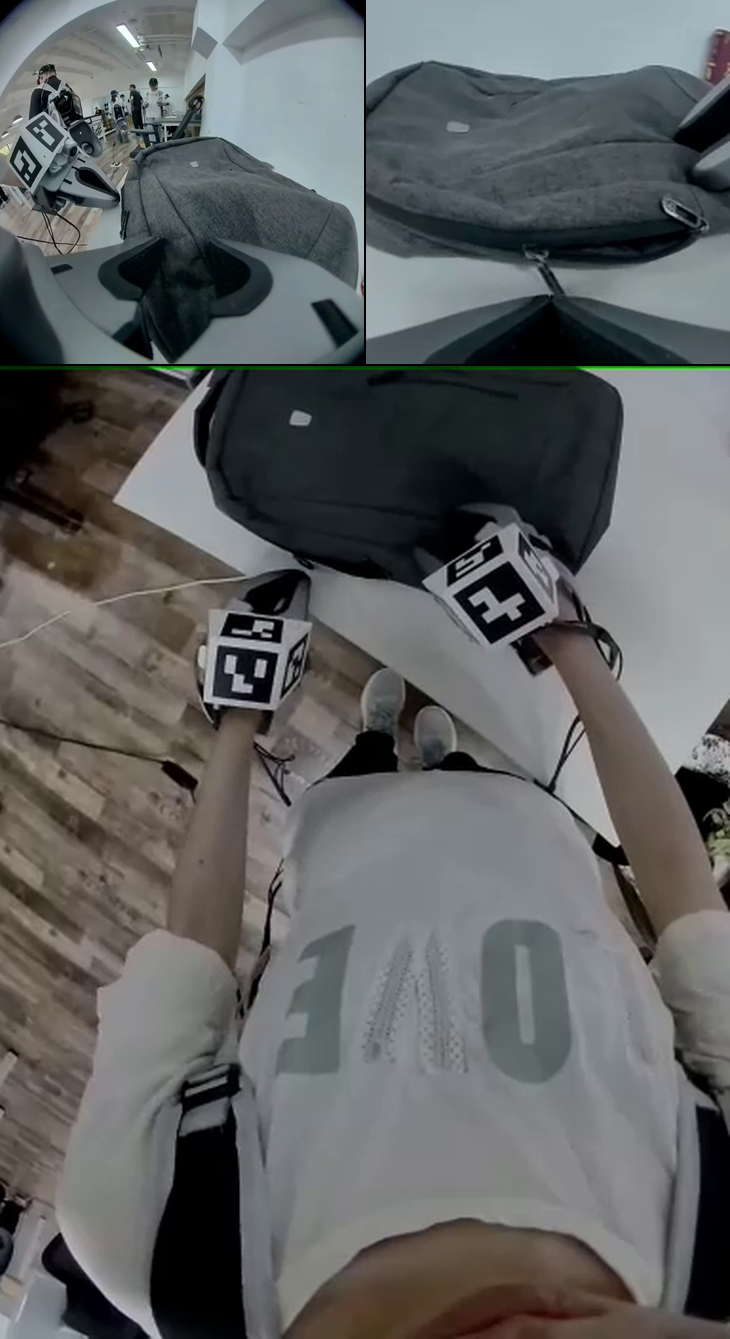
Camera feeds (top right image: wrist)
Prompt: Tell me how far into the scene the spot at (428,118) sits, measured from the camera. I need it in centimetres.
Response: Approximately 21.8 cm

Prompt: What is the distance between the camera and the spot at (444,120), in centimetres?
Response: Approximately 23.1 cm

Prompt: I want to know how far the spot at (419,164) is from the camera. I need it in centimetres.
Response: Approximately 15.8 cm

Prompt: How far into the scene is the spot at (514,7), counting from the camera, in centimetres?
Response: Approximately 49.5 cm

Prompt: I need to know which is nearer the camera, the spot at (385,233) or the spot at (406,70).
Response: The spot at (385,233)

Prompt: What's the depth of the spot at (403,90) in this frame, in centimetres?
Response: Approximately 22.0 cm

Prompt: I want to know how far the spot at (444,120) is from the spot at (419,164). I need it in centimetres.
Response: Approximately 9.0 cm

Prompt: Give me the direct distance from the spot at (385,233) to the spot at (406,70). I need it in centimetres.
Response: Approximately 20.7 cm

